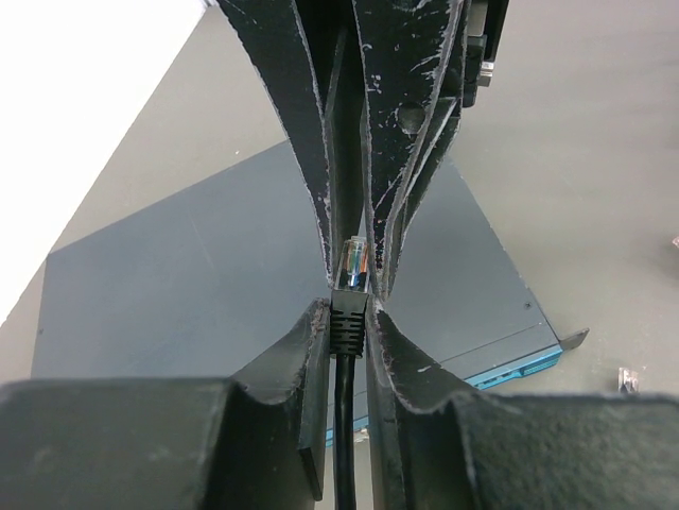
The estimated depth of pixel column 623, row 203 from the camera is 0.333 m.
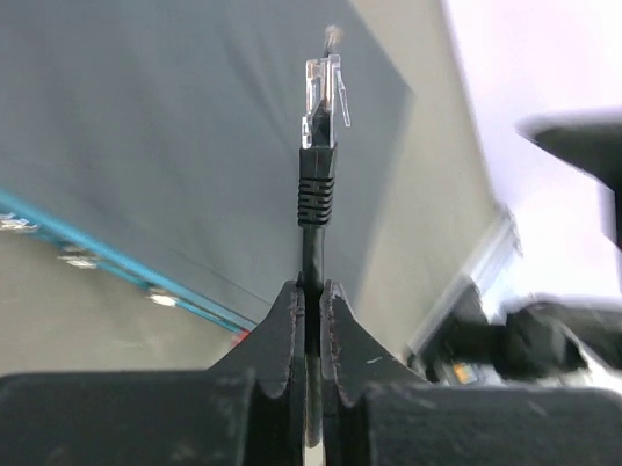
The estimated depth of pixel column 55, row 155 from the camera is 0.208 m.
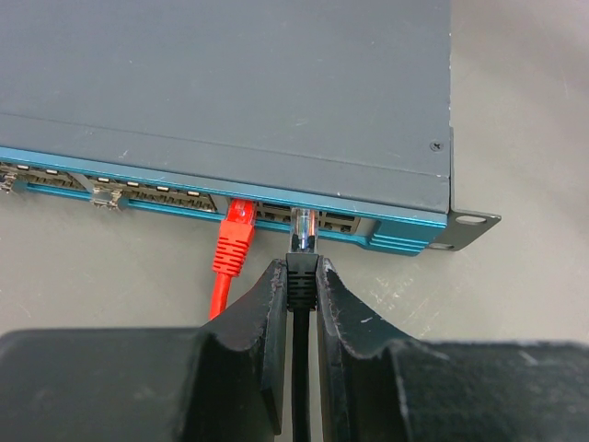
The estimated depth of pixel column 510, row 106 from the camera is 0.212 m.
